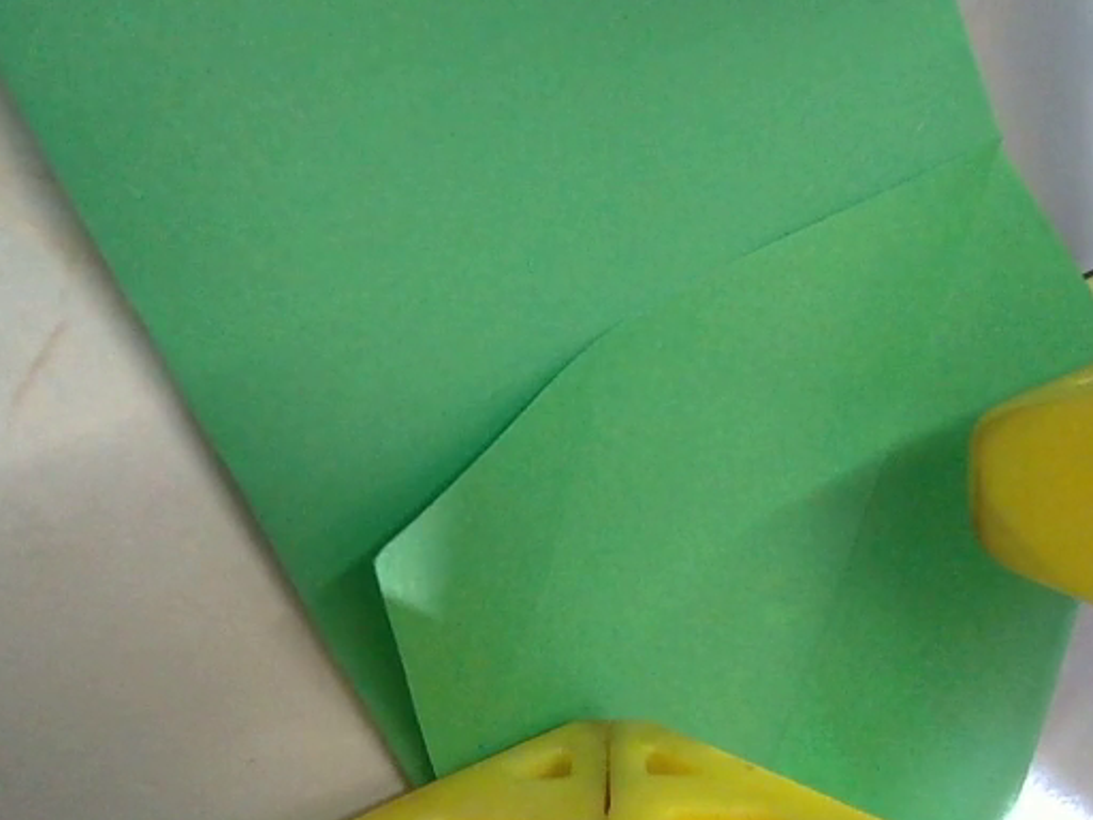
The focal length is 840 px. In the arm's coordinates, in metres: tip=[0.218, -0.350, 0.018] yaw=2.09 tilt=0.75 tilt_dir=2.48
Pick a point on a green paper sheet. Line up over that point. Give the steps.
Green paper sheet: at (714, 541)
Where the gripper would land: (604, 763)
Error right in the image ≈ 0.016 m
Error up in the image ≈ 0.023 m
Image right, in the arm's axes = (cos(yaw), sin(yaw)) = (cos(2.09), sin(2.09)) = (-0.496, 0.868)
Image up, in the arm's axes = (-sin(yaw), cos(yaw)) = (-0.868, -0.496)
Move = error right × image right + error up × image up = 0.016 × (-0.496, 0.868) + 0.023 × (-0.868, -0.496) = (-0.028, 0.002) m
Goal = tip + move = (0.218, -0.350) + (-0.028, 0.002) = (0.190, -0.348) m
Distance to move = √((-0.028)² + 0.002²) = 0.028 m
Lined up before the move (within 0.02 m)? 0.028 ≥ 0.02, so no
